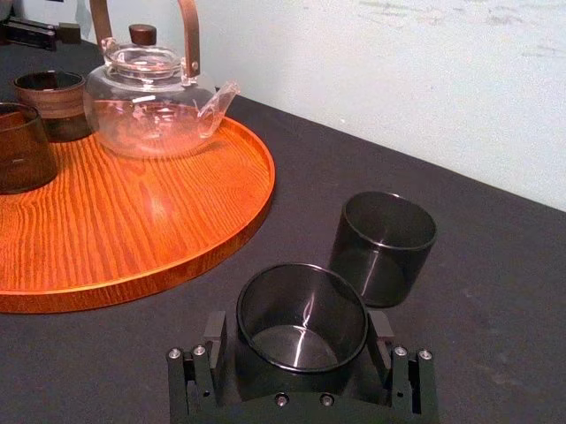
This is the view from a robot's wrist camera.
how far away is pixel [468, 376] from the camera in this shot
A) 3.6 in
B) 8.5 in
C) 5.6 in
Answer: B) 8.5 in
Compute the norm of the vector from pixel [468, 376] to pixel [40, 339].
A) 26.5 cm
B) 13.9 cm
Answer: A) 26.5 cm
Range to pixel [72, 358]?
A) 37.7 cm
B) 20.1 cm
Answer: B) 20.1 cm
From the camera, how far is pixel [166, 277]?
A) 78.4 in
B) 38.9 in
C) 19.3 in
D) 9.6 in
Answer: D) 9.6 in
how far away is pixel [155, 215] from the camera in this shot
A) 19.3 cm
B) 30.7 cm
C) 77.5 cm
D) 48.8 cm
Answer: B) 30.7 cm
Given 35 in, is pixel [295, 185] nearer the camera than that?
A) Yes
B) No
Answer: A) Yes
